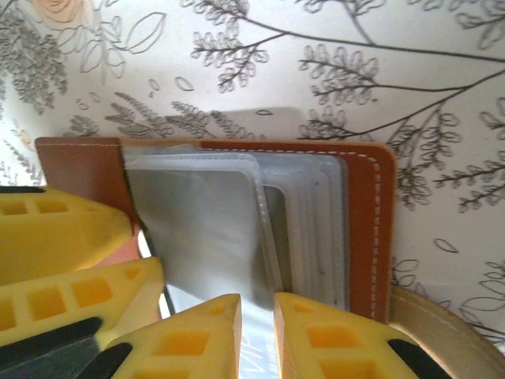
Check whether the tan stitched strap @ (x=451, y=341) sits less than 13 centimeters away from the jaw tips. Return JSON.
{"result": true}
